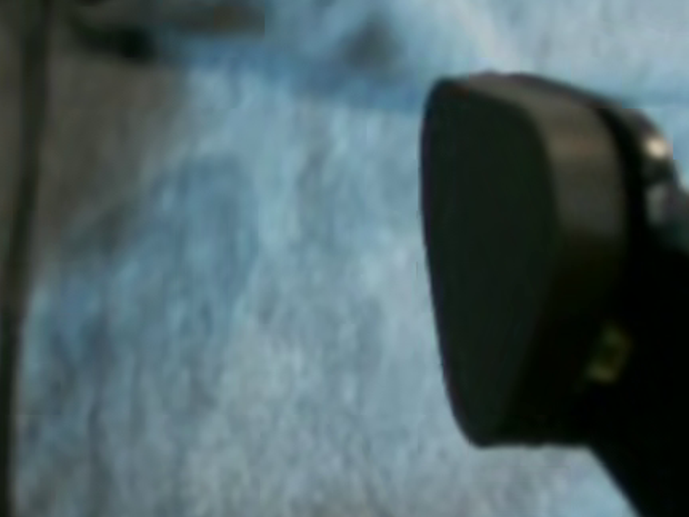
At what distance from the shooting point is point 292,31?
5.06 inches

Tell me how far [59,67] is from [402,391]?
0.305 ft

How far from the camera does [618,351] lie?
8.7 cm

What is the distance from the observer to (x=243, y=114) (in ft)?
0.482

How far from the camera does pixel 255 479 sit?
0.529 ft

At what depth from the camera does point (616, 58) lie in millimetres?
189

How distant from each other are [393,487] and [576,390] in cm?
9.7

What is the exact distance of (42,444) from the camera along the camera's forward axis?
0.133 metres

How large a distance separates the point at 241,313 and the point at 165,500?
3.5cm

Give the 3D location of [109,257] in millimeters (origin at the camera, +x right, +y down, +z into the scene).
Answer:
(-38, 0, 135)

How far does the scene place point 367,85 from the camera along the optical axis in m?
0.158

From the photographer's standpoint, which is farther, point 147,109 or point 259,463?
point 259,463

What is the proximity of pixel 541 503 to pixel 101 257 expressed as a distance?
0.371 feet

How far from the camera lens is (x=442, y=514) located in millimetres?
185

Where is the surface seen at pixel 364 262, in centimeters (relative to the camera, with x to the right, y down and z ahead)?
(0.3, 0.0, 16.8)

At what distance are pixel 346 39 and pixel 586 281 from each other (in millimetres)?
68

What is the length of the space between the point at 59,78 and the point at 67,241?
2.5 centimetres

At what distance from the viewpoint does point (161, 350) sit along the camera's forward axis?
0.145 metres

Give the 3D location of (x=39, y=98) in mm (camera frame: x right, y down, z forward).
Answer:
(-47, -24, 126)

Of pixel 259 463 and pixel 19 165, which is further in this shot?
pixel 259 463
